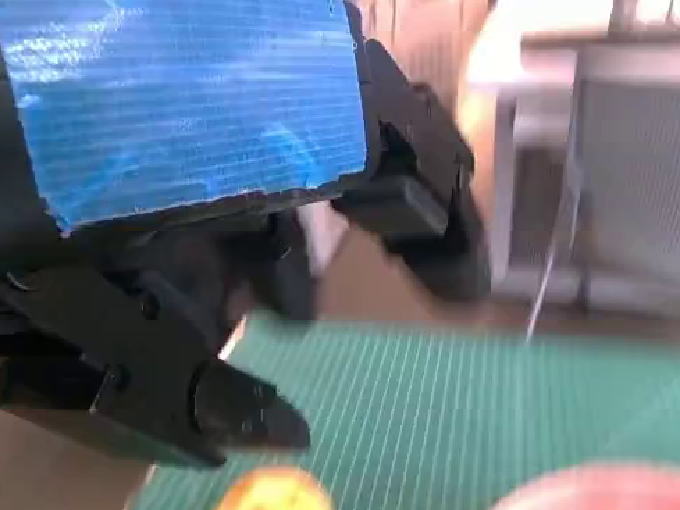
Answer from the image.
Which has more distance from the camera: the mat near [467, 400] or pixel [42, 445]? Pixel [42, 445]
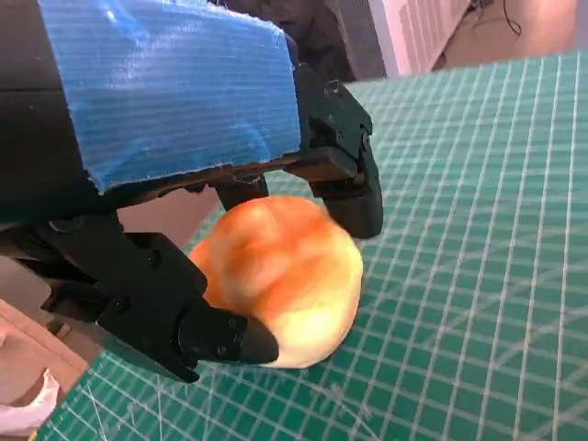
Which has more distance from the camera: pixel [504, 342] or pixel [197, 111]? Pixel [504, 342]
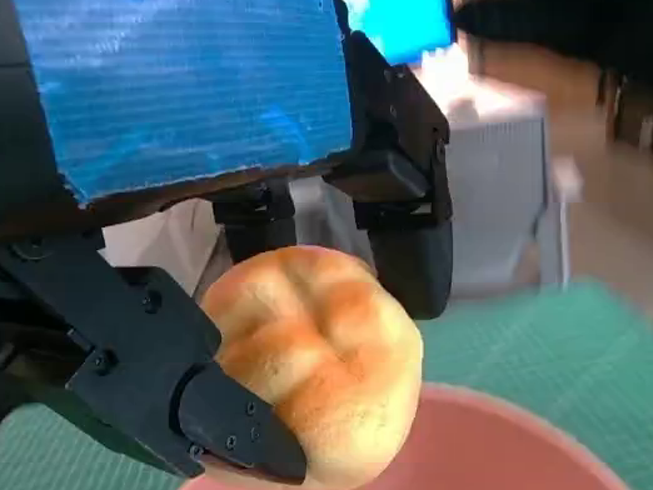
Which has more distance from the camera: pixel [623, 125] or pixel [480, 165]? Pixel [623, 125]
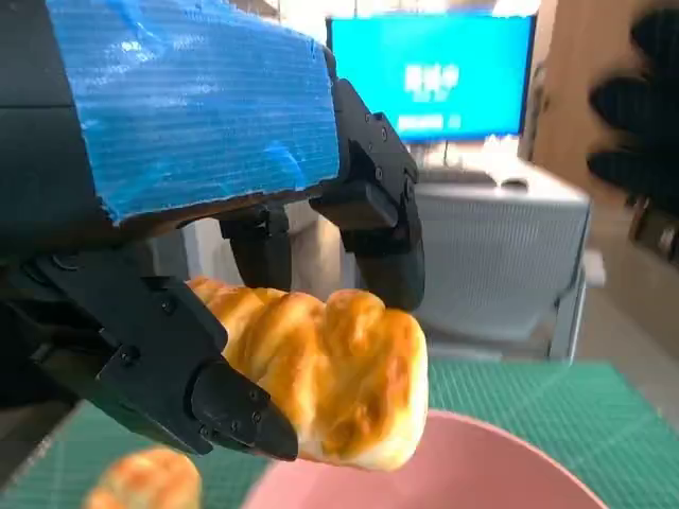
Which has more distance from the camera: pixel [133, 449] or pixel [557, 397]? Pixel [557, 397]
